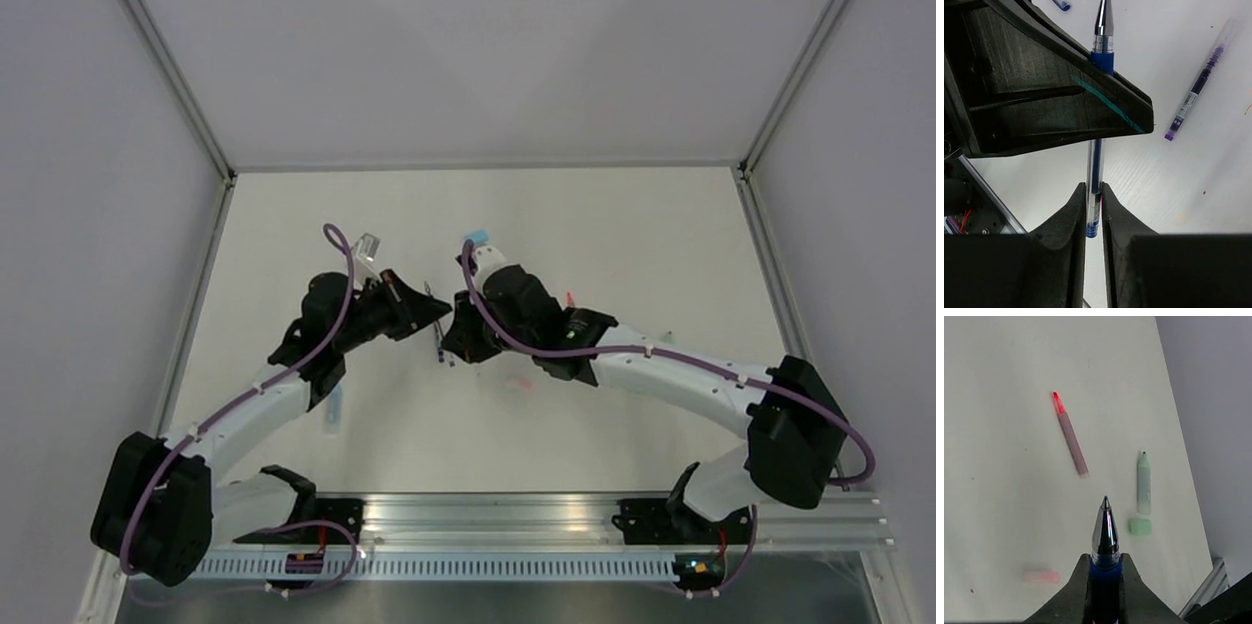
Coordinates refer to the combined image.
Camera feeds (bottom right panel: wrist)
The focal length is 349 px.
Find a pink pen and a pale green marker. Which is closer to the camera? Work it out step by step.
Pink pen: pixel (1071, 437), depth ≈ 41.7 cm
Pale green marker: pixel (1145, 478), depth ≈ 54.9 cm
Depths: 41.7 < 54.9
Closer: pink pen
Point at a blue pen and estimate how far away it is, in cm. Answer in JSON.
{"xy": [1105, 530], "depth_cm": 10.2}
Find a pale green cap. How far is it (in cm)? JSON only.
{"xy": [1139, 526], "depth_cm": 50.6}
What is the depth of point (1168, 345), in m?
0.76
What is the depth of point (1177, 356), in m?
0.76
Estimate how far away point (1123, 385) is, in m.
0.55
